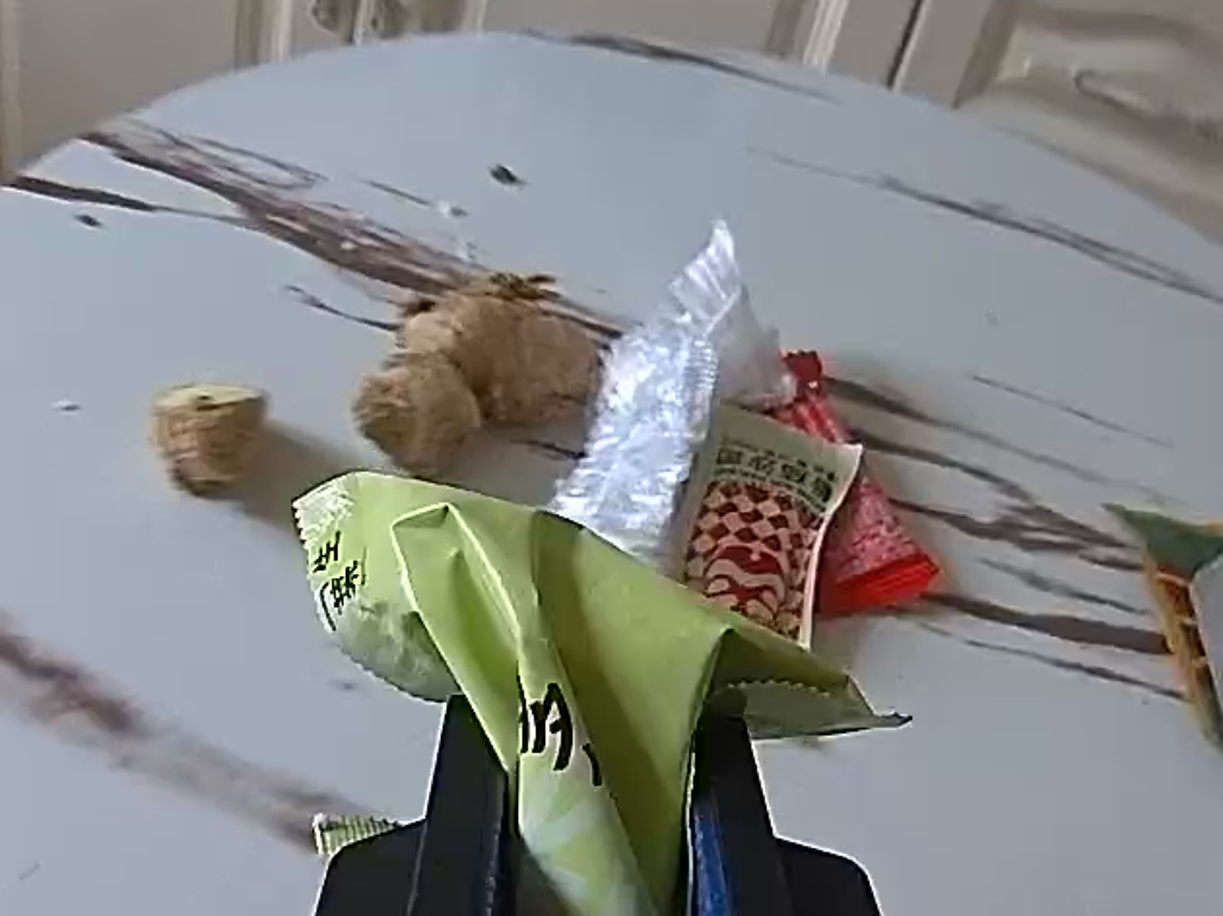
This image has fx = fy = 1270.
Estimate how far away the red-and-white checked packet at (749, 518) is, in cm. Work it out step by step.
Physical span ≈ 3.3 cm
Opposite edges: (687, 499), (822, 541)
Span in the image = √((822 - 687)² + (541 - 499)²) = 141 px
Distance from the camera = focal length · physical span / span in the image = 1270 · 3.3 / 141 = 29.7 cm
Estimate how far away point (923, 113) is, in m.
0.537
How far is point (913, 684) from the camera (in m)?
0.274
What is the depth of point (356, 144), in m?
0.408
